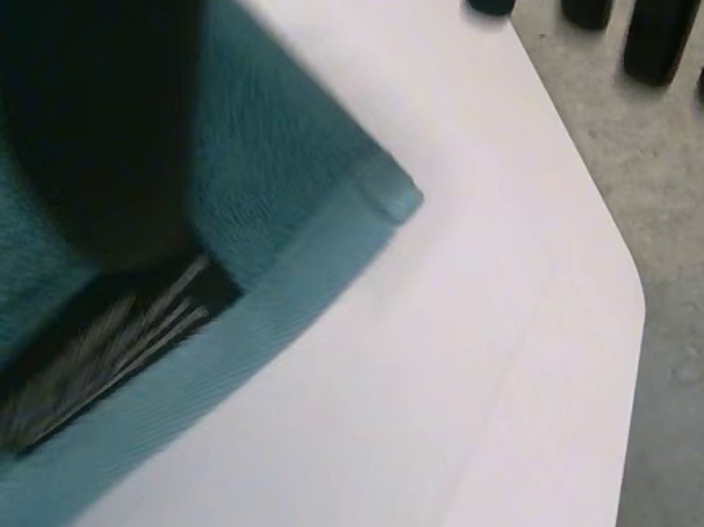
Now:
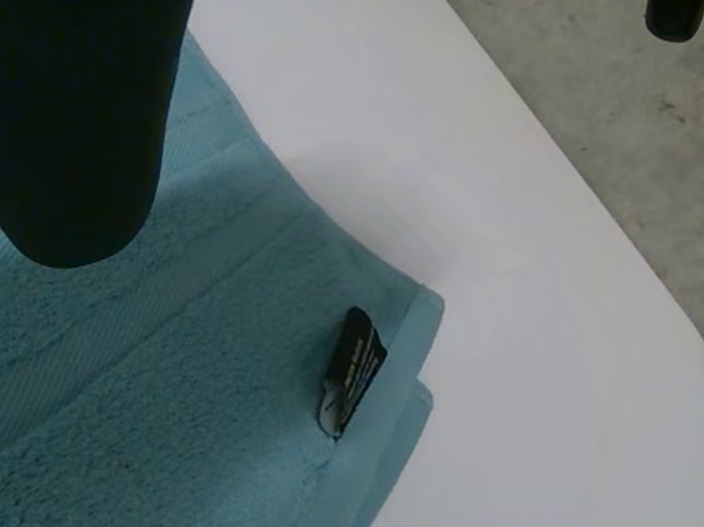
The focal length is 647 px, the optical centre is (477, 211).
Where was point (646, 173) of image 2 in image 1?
[607, 75]
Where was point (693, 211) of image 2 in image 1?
[652, 126]
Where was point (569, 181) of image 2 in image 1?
[520, 70]
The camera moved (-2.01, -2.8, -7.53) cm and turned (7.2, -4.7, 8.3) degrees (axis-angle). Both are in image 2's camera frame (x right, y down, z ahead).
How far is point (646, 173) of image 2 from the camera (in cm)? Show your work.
In image 1: (607, 75)
Lens distortion: small
Corrected for the turn = (607, 75) rotated by (-7.2, 4.7, -8.3) degrees = (645, 135)
Shift in y = 135 - 173 = -38 px
Pixels from centre = 135 - 211 = -76 px
Depth = (focal length · move down - pixels from centre · move ahead) / shift = (647 · (-2.8) - (-76) · (-7.53)) / (-38) = (-1811.6 - 572.28) / (-38) = -2383.88 / (-38) = 62.7 cm
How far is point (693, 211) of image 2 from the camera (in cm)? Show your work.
In image 1: (652, 126)
Lens distortion: small
Corrected for the turn = (652, 126) rotated by (-7.2, 4.7, -8.3) degrees = (699, 178)
Shift in y = 178 - 211 = -33 px
Pixels from centre = 178 - 211 = -33 px
Depth = (focal length · move down - pixels from centre · move ahead) / shift = (647 · (-2.8) - (-33) · (-7.53)) / (-33) = (-1811.6 - 248.49) / (-33) = -2060.09 / (-33) = 62.4 cm
